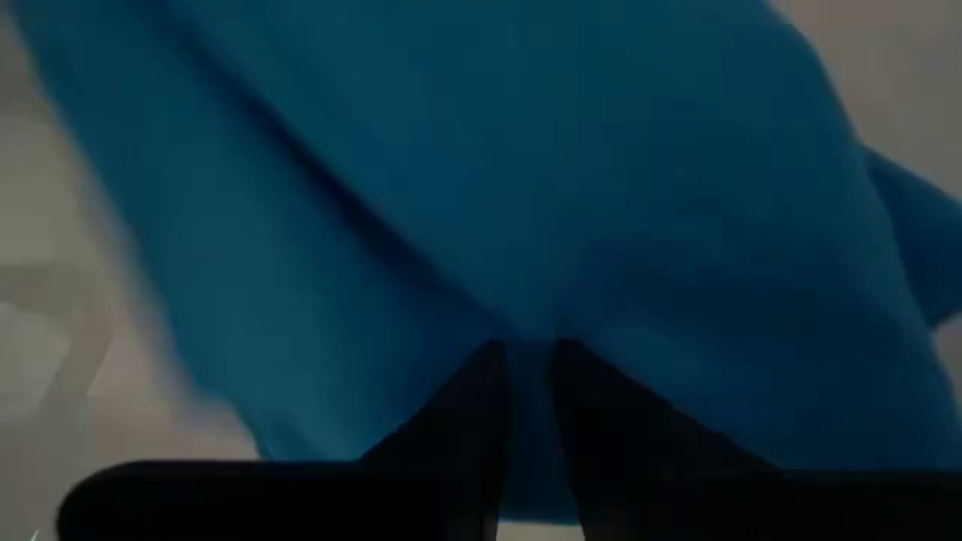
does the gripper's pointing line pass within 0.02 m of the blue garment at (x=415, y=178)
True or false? false
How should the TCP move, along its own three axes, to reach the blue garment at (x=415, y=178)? 0.027 m left, 0.036 m up and 0.023 m forward
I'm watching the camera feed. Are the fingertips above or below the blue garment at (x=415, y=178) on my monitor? below
